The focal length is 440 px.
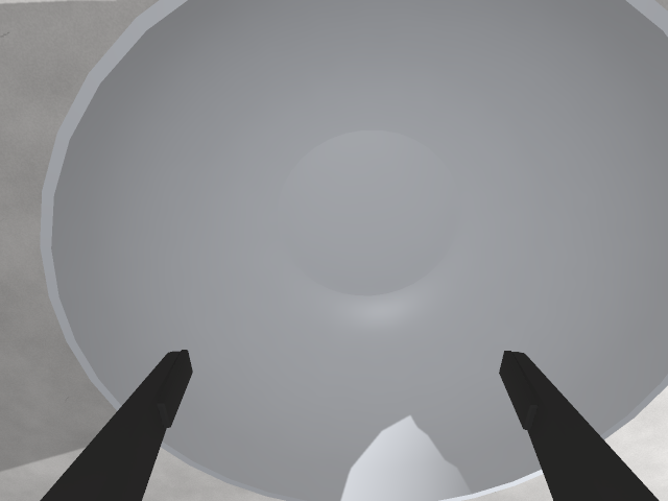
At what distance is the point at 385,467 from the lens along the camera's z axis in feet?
0.63

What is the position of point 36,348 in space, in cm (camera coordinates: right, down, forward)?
(-16.1, 5.3, 23.5)

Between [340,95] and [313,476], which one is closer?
[340,95]

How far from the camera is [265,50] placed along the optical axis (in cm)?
13.5

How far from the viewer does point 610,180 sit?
0.485 ft

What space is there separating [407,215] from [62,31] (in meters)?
0.15

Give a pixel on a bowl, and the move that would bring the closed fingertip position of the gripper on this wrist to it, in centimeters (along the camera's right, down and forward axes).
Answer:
[390, 229], offset (2.2, -4.2, 6.4)

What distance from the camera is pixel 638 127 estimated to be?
128mm

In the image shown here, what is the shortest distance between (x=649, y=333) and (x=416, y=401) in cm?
9.8

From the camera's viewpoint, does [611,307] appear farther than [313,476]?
No

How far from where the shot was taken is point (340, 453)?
7.67 inches

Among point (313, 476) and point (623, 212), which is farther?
point (313, 476)

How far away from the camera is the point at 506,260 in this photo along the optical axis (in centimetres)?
19.2

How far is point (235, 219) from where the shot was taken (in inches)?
7.35

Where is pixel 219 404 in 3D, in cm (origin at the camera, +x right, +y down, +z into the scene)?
(-4.9, 6.5, 18.5)

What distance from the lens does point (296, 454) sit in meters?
0.19

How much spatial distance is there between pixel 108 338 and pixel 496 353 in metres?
0.16

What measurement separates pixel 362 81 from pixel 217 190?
0.07m
